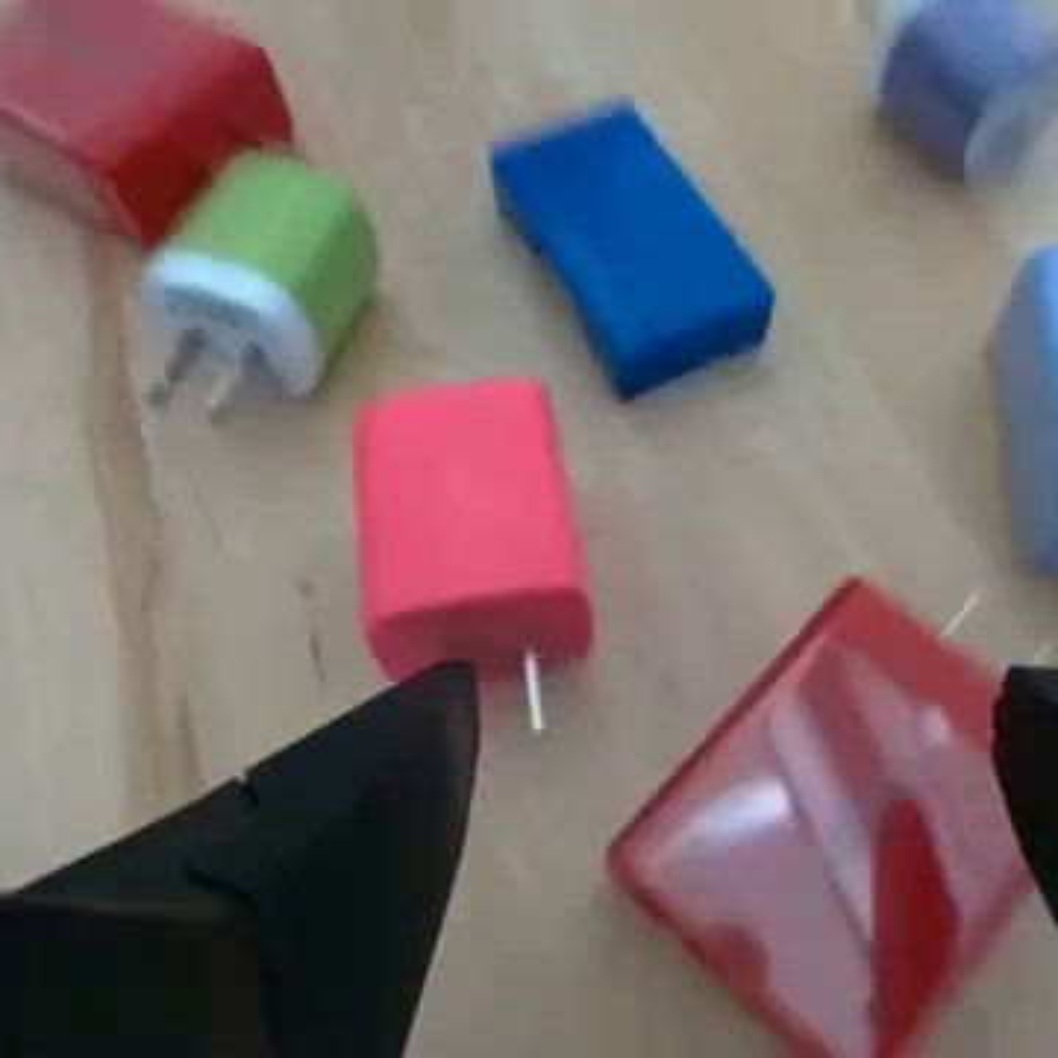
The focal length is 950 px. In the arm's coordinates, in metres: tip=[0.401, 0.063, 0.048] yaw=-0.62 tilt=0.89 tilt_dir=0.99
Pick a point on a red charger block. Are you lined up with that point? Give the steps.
Red charger block: at (827, 818)
Spot straight below the gripper: (727, 749)
Offset right in the image ≈ 0.013 m
Offset up in the image ≈ -0.009 m
Image right, in the arm's axes = (cos(yaw), sin(yaw)) = (cos(-0.62), sin(-0.62)) = (0.814, -0.581)
Image up, in the arm's axes = (-sin(yaw), cos(yaw)) = (0.581, 0.814)
Move = offset right × image right + offset up × image up = 0.013 × (0.814, -0.581) + (-0.009) × (0.581, 0.814) = (0.005, -0.015) m
Target = tip + move = (0.401, 0.063) + (0.005, -0.015) = (0.406, 0.048) m
Length of the move = √(0.005² + (-0.015)²) = 0.016 m
Lined up (within 0.02 m)? 0.016 < 0.02, so yes
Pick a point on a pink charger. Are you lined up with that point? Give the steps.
Pink charger: at (465, 530)
Spot straight below the gripper: (727, 749)
Offset right in the image ≈ -0.036 m
Offset up in the image ≈ 0.030 m
Image right, in the arm's axes = (cos(yaw), sin(yaw)) = (cos(-0.62), sin(-0.62)) = (0.814, -0.581)
Image up, in the arm's axes = (-sin(yaw), cos(yaw)) = (0.581, 0.814)
Move = offset right × image right + offset up × image up = -0.036 × (0.814, -0.581) + 0.030 × (0.581, 0.814) = (-0.012, 0.045) m
Target = tip + move = (0.401, 0.063) + (-0.012, 0.045) = (0.389, 0.108) m
Length of the move = √((-0.012)² + 0.045²) = 0.047 m
Lined up (within 0.02 m)? 0.047 ≥ 0.02, so no
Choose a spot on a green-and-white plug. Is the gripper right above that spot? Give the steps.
Green-and-white plug: at (263, 286)
Spot straight below the gripper: (727, 749)
Offset right in the image ≈ -0.076 m
Offset up in the image ≈ 0.079 m
Image right, in the arm's axes = (cos(yaw), sin(yaw)) = (cos(-0.62), sin(-0.62)) = (0.814, -0.581)
Image up, in the arm's axes = (-sin(yaw), cos(yaw)) = (0.581, 0.814)
Move = offset right × image right + offset up × image up = -0.076 × (0.814, -0.581) + 0.079 × (0.581, 0.814) = (-0.016, 0.108) m
Target = tip + move = (0.401, 0.063) + (-0.016, 0.108) = (0.385, 0.171) m
Length of the move = √((-0.016)² + 0.108²) = 0.109 m
Lined up (within 0.02 m)? 0.109 ≥ 0.02, so no
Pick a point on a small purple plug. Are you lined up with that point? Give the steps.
Small purple plug: at (974, 72)
Spot straight below the gripper: (727, 749)
Offset right in the image ≈ 0.057 m
Offset up in the image ≈ 0.139 m
Image right, in the arm's axes = (cos(yaw), sin(yaw)) = (cos(-0.62), sin(-0.62)) = (0.814, -0.581)
Image up, in the arm's axes = (-sin(yaw), cos(yaw)) = (0.581, 0.814)
Move = offset right × image right + offset up × image up = 0.057 × (0.814, -0.581) + 0.139 × (0.581, 0.814) = (0.127, 0.080) m
Target = tip + move = (0.401, 0.063) + (0.127, 0.080) = (0.528, 0.143) m
Length of the move = √(0.127² + 0.080²) = 0.150 m
Lined up (within 0.02 m)? 0.150 ≥ 0.02, so no
